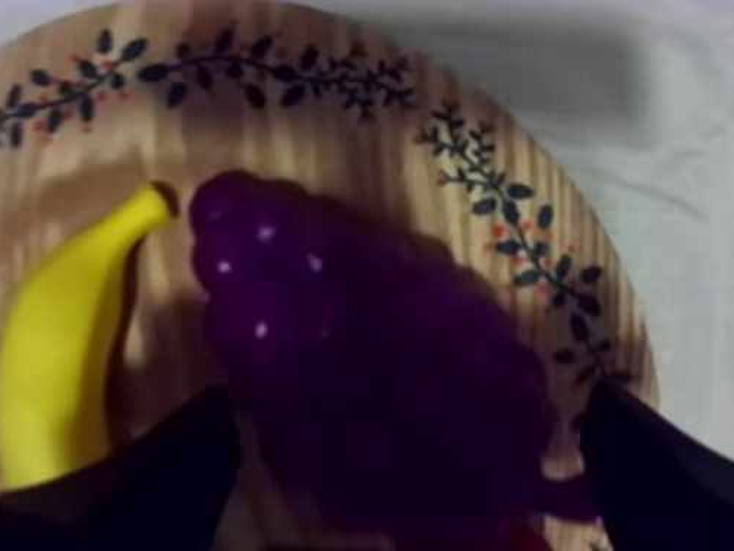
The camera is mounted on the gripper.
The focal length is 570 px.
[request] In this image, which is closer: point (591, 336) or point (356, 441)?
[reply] point (356, 441)
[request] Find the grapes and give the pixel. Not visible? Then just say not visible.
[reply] (364, 352)
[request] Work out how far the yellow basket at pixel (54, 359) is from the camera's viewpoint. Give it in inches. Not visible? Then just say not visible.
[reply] not visible
